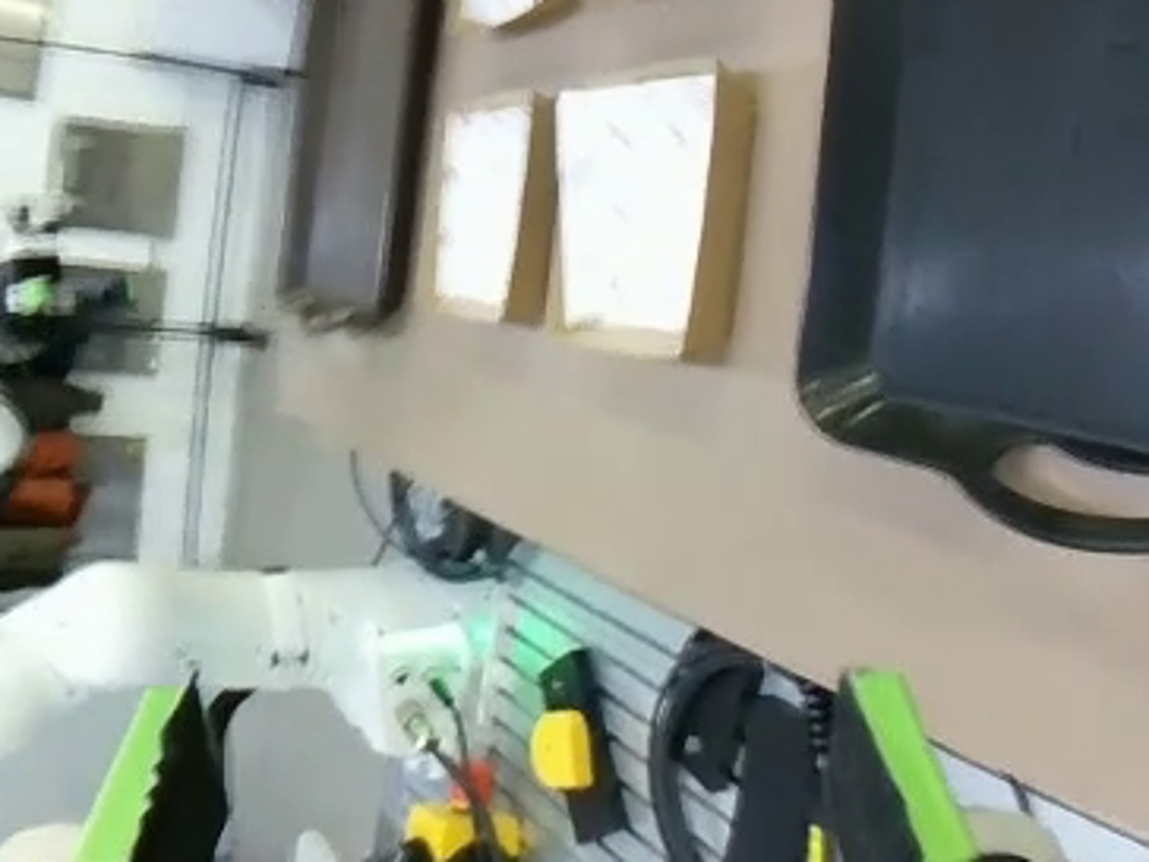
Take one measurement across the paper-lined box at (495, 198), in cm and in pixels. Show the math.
Real size: about 15.0 cm
Endpoints: (487, 321), (503, 97)
Apparent size = sqrt((503 - 487)^2 + (321 - 97)^2) = 225 px
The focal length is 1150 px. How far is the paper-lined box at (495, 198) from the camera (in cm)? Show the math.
Distance = focal length * real size / apparent size = 1150 * 15.0 / 225 = 76.7 cm
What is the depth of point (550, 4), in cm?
70.8
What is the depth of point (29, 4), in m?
3.73
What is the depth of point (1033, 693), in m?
0.38
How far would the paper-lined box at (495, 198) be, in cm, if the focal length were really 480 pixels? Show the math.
Distance = focal length * real size / apparent size = 480 * 15.0 / 225 = 32.0 cm
